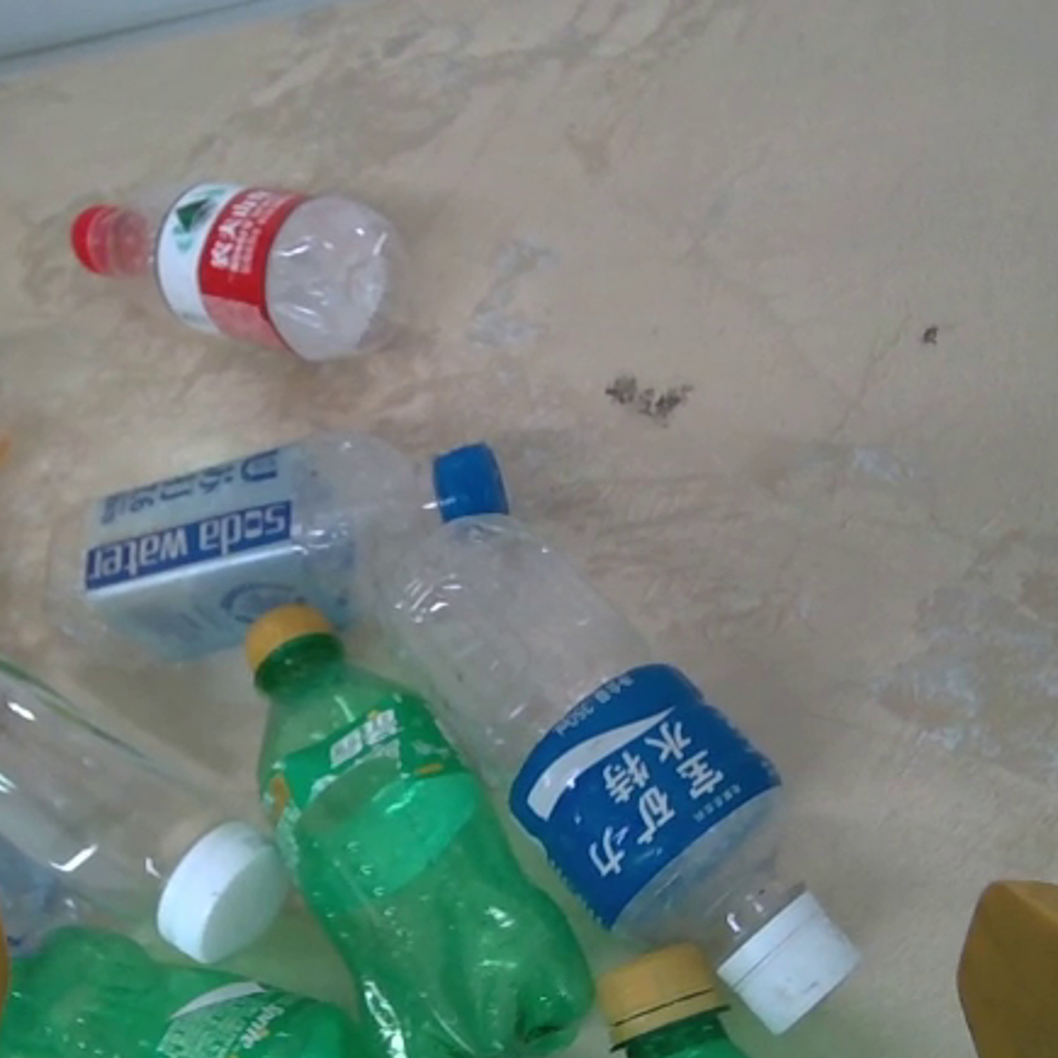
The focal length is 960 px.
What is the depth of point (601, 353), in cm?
37.2
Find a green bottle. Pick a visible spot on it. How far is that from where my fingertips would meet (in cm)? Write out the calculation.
Where the fingertips would meet: at (480, 923), depth ≈ 9.4 cm
Green bottle: at (407, 888), depth ≈ 25.2 cm
Ahead = object depth - fingertip depth = 25.2 - 9.4 = 15.8 cm
Right of the fingertips ≈ -1.8 cm
Down from the fingertips ≈ 4.8 cm
Total distance = √(ahead² + right² + down²) = √(15.8² + (-1.8)² + 4.8²) = 16.6 cm
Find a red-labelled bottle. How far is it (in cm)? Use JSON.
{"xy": [261, 256], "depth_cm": 35.2}
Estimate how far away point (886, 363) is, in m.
0.33
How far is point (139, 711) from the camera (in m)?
0.37
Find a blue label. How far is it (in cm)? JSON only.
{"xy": [638, 779], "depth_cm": 23.7}
